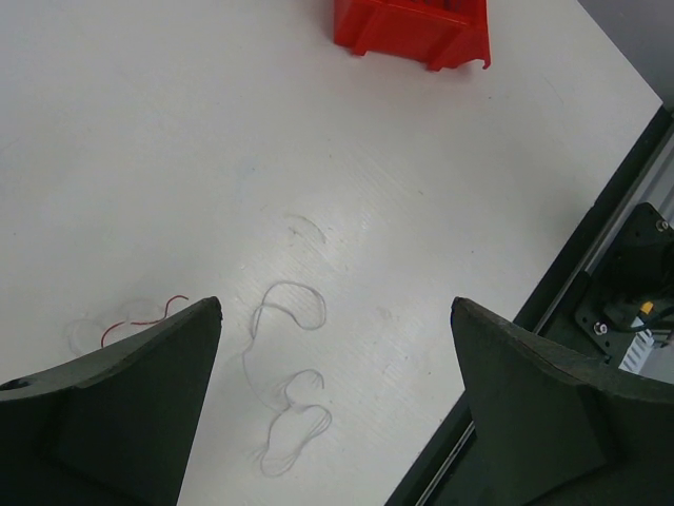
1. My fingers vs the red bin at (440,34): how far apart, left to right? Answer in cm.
10.1 centimeters to the right
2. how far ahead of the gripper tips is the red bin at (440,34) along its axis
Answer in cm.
34.5 centimeters
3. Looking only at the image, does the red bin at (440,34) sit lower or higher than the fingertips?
higher
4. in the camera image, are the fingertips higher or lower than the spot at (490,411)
higher
